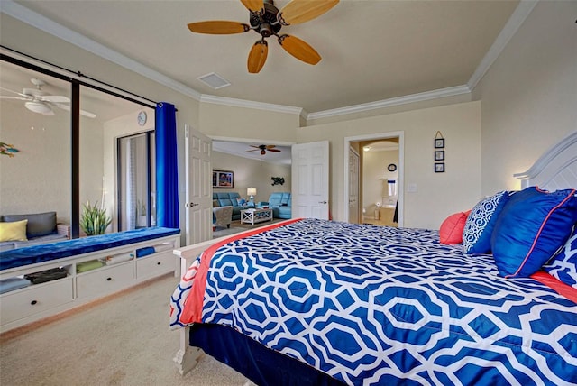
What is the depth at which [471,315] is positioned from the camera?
748 millimetres

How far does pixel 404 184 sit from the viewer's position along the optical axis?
337 centimetres

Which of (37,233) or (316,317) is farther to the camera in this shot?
(37,233)

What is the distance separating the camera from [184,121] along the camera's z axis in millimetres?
3361

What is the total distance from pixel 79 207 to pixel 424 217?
14.3 feet

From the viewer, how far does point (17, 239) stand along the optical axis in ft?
6.50

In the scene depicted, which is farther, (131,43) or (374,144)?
(374,144)

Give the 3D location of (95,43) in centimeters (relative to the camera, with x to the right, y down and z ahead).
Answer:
(-204, -157, 231)

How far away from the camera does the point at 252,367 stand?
118 centimetres

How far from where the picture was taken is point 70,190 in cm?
233

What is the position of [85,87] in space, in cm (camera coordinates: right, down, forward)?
(-218, -112, 235)

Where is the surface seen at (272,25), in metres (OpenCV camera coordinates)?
(-0.13, -1.40, 1.84)

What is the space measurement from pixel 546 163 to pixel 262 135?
3.40 metres

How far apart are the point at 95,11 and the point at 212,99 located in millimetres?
1779

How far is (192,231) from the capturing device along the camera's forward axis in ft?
10.1

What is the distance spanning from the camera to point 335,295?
0.93 metres

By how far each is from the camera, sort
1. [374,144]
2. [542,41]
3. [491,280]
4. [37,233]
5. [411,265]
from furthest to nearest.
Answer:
[374,144], [37,233], [542,41], [411,265], [491,280]

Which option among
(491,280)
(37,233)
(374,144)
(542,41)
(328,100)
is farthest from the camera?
(374,144)

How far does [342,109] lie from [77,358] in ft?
14.6

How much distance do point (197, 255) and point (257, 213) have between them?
18.1 feet

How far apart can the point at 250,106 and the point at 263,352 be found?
3634mm

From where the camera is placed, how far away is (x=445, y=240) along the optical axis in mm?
1519

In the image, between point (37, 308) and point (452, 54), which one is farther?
point (452, 54)
